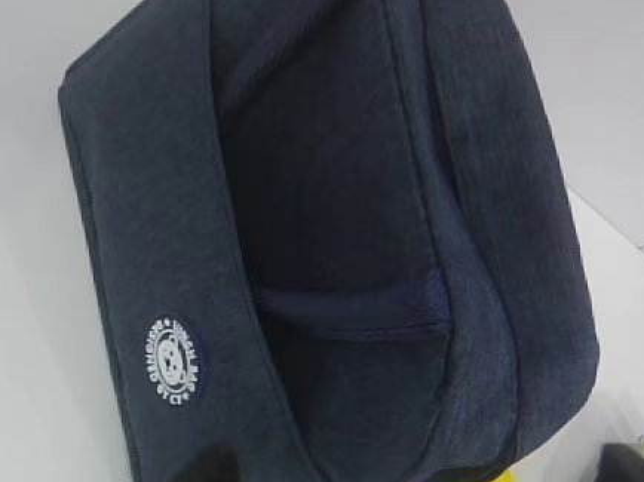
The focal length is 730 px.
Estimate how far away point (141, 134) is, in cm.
29.2
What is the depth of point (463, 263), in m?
0.226
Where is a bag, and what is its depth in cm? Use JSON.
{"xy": [346, 224], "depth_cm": 23.3}
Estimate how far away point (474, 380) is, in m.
0.223
